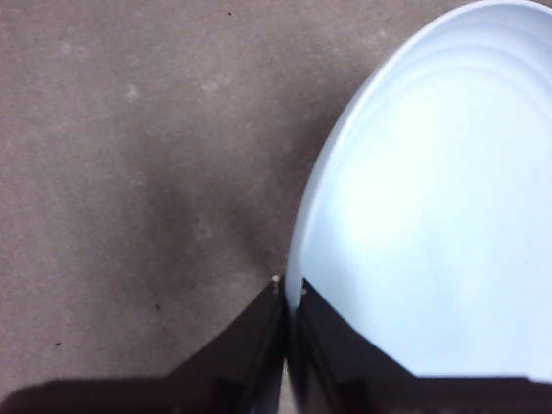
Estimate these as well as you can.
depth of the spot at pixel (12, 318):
334 mm
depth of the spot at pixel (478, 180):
183 mm
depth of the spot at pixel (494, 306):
190 mm
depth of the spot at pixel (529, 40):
174 mm
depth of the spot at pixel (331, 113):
415 mm
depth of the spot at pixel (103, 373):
323 mm
